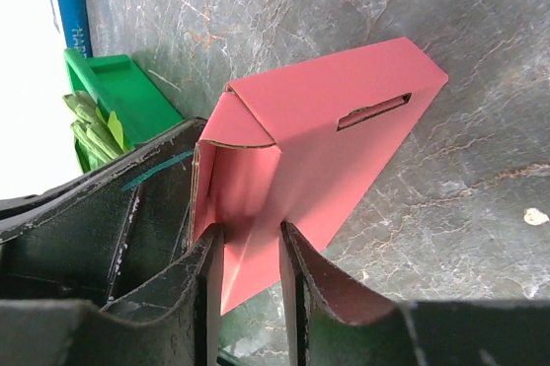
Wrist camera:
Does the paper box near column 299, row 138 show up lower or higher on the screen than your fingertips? higher
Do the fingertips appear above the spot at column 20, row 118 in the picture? no
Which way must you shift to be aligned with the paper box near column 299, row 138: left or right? right
